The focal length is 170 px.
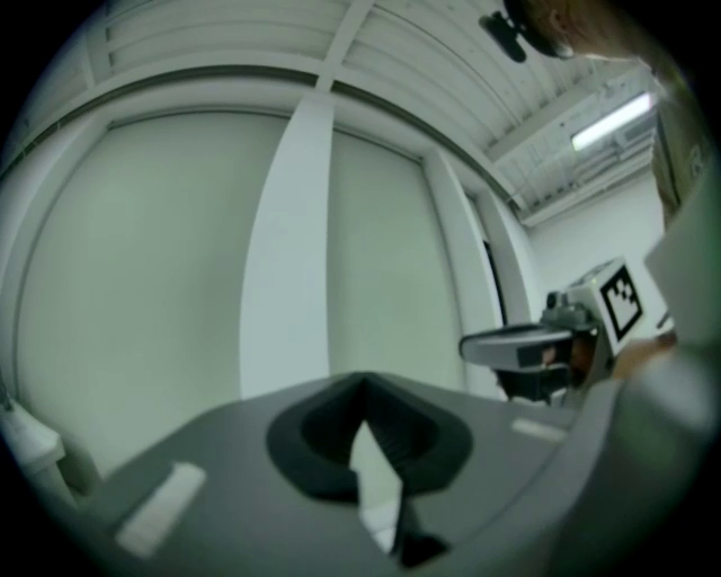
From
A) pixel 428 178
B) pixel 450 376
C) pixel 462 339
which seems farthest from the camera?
pixel 428 178

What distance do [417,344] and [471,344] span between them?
1.985ft

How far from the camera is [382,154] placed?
101.5 cm

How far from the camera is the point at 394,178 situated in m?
0.980

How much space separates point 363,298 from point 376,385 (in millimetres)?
567

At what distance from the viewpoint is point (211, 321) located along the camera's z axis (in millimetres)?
408

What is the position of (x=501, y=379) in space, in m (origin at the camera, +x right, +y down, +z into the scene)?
(0.148, 0.097, 0.137)

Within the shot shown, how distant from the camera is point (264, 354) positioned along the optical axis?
33.5cm

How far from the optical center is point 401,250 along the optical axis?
2.670 ft

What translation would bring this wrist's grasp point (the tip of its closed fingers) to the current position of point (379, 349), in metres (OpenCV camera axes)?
(0.059, 0.184, 0.516)

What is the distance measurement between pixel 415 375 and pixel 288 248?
2.233 ft

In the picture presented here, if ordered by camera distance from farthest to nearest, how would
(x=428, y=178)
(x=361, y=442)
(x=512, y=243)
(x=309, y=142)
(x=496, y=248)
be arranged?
(x=496, y=248)
(x=512, y=243)
(x=428, y=178)
(x=309, y=142)
(x=361, y=442)

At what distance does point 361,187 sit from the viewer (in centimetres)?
82.6

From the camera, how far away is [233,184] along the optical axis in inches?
21.09

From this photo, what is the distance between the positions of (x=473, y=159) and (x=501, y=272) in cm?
123.1

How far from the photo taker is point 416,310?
29.64 inches

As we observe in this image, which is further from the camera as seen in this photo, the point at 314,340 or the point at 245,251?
the point at 245,251

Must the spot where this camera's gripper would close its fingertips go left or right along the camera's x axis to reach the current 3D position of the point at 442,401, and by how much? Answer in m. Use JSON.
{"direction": "right", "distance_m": 0.026}

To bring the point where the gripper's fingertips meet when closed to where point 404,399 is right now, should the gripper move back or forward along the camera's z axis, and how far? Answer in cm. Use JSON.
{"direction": "back", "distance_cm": 4.1}

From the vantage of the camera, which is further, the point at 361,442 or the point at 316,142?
the point at 316,142

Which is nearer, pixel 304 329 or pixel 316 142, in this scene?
pixel 304 329

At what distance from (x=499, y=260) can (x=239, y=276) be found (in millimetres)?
1949

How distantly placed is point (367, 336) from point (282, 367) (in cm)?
34.4

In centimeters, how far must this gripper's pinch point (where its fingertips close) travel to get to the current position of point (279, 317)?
33.0

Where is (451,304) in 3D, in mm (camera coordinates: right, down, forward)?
(494, 93, 871)

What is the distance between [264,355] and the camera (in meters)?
0.334

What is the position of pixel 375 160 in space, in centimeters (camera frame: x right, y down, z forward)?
(9.2, -83.8, 96.1)
